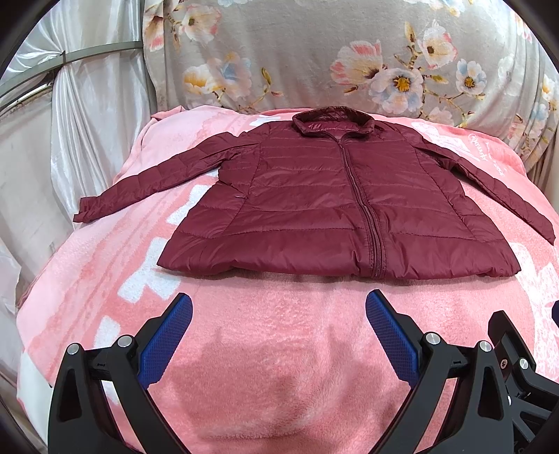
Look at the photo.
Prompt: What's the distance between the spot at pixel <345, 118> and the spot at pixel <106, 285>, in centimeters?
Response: The distance is about 69.2 centimeters.

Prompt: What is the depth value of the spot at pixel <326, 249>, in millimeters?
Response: It's 203 millimeters away.

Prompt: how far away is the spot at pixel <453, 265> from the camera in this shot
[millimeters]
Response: It's about 180 millimeters away.

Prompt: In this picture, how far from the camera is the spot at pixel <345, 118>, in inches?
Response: It's about 22.1 inches away.

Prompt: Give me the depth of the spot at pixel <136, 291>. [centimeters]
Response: Its depth is about 21.8 centimeters.

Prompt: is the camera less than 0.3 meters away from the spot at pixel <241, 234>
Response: yes

